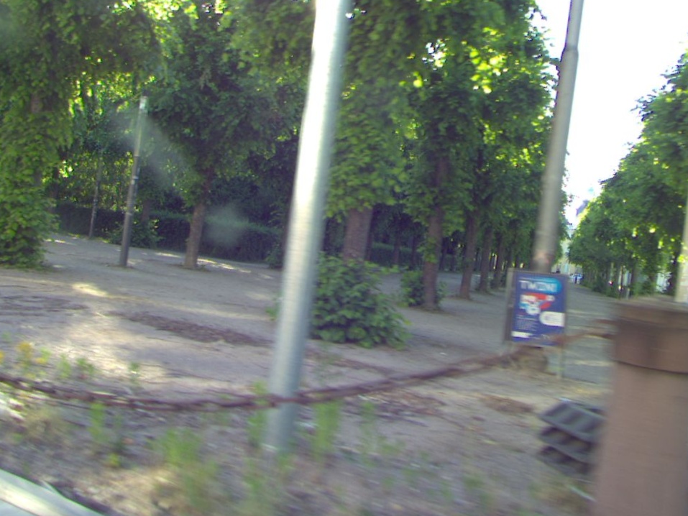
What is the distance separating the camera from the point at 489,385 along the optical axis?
792 centimetres

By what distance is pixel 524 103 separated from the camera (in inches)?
570

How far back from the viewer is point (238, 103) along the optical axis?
17188mm

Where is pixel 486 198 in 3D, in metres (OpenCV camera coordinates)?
(4.53, -1.82, 22.88)

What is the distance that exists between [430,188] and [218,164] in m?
6.27

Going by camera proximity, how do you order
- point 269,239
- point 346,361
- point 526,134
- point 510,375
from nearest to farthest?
1. point 346,361
2. point 510,375
3. point 526,134
4. point 269,239

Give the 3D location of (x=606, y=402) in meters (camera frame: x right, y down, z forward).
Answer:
(2.86, 1.52, 7.98)

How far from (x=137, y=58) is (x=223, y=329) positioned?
6294 mm

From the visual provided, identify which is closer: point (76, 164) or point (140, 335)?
point (140, 335)

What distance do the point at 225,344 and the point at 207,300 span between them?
14.0ft

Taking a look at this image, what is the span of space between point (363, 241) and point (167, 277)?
6.67 metres

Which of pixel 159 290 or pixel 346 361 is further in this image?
pixel 159 290

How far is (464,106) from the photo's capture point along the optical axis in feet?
47.7

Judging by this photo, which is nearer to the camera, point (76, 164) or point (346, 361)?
point (346, 361)

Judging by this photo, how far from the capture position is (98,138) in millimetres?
27651

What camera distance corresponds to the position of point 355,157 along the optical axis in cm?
968

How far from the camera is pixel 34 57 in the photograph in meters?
12.3

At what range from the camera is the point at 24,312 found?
7676 mm

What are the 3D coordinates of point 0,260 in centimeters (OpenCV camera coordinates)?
(-619, 5, 1246)

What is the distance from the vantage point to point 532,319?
29.6 feet

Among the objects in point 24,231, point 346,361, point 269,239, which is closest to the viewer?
point 346,361

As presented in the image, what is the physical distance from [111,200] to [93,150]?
22.5 feet

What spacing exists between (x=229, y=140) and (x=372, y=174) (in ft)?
30.3
